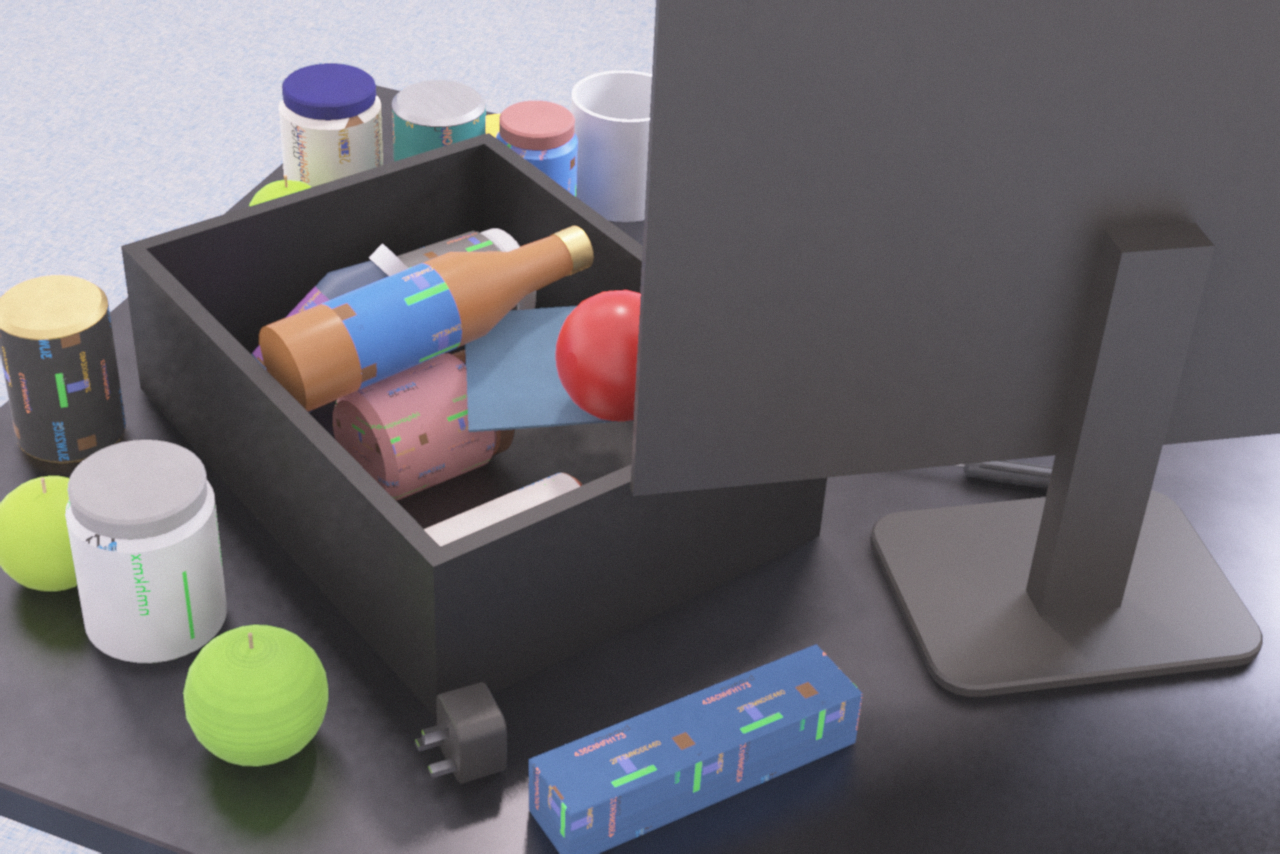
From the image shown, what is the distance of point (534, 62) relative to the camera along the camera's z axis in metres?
3.773

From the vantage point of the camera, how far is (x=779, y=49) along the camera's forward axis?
973 mm

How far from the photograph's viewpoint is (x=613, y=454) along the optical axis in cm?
135.0

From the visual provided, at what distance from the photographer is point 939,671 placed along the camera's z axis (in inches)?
46.50

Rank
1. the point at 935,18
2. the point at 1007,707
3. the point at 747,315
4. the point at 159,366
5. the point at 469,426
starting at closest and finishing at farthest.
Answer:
the point at 935,18, the point at 747,315, the point at 1007,707, the point at 469,426, the point at 159,366

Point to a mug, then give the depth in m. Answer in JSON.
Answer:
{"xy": [613, 142], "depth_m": 1.563}

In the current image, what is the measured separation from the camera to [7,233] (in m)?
3.194

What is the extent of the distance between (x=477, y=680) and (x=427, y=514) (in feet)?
0.574

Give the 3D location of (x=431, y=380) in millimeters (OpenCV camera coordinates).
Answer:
(-137, -31, 1274)

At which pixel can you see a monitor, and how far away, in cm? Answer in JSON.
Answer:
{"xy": [974, 297], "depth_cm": 109.4}

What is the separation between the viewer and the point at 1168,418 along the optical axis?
1144 mm

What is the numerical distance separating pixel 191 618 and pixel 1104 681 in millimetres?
556

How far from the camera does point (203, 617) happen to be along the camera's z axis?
116.6 cm

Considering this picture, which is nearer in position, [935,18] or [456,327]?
[935,18]

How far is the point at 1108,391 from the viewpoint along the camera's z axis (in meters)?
1.122

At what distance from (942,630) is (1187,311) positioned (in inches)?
10.00

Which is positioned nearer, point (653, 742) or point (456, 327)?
point (653, 742)

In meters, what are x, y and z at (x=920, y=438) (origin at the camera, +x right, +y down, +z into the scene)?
(0.167, 0.007, 1.149)

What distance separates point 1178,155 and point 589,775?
0.469 m
